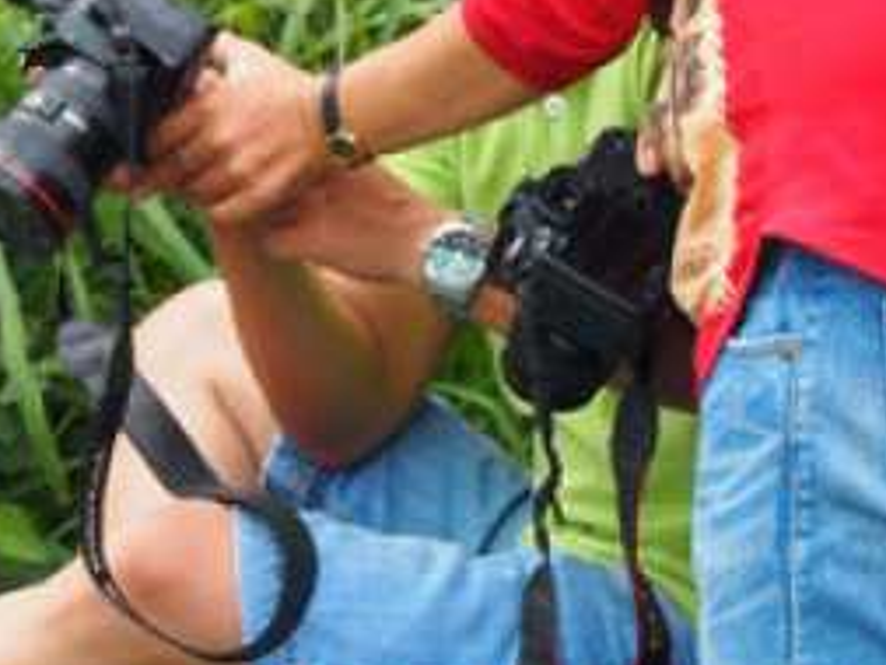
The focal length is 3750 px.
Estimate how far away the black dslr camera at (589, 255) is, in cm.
298.4
